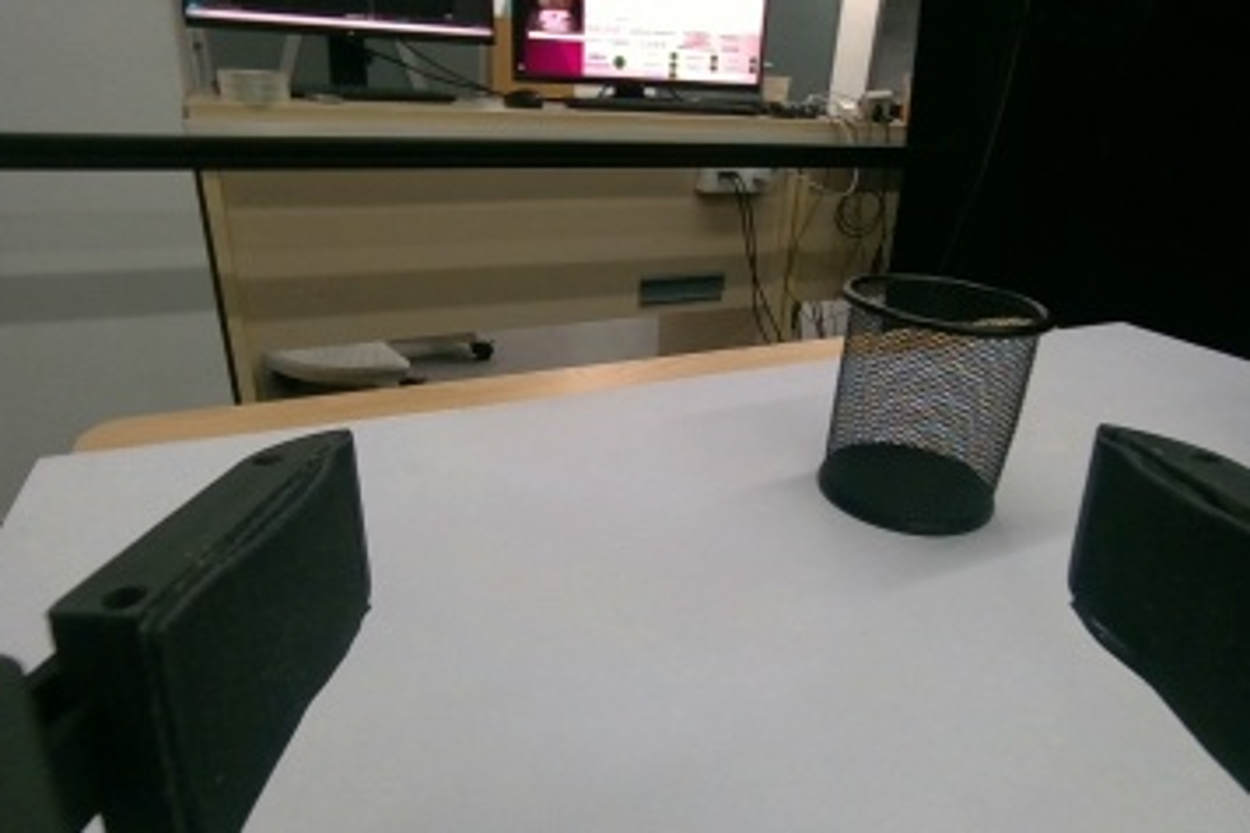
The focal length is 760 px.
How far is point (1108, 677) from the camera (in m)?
0.257
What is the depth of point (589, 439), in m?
0.415
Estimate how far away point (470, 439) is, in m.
0.407
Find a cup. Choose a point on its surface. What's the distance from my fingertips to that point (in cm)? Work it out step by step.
Where the fingertips would meet: pixel (699, 463), depth ≈ 11.4 cm
Cup: pixel (940, 334), depth ≈ 30.4 cm
Ahead = object depth − fingertip depth = 30.4 − 11.4 = 19.0 cm
Right of the fingertips ≈ 11.3 cm
Down from the fingertips ≈ -3.9 cm
Total distance = √(ahead² + right² + down²) = √(19.0² + 11.3² + (-3.9)²) = 22.4 cm
